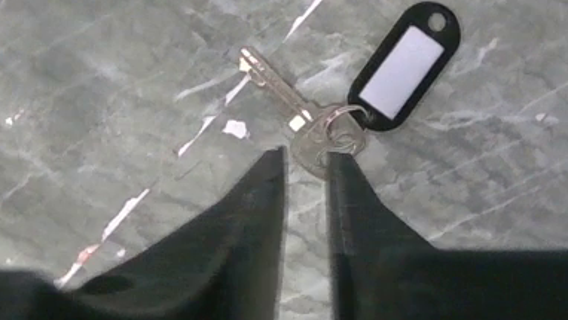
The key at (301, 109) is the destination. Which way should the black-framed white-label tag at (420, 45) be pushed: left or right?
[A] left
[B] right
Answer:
A
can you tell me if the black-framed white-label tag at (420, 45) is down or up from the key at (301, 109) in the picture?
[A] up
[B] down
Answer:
A
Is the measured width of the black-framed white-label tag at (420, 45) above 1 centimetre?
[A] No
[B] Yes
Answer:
B
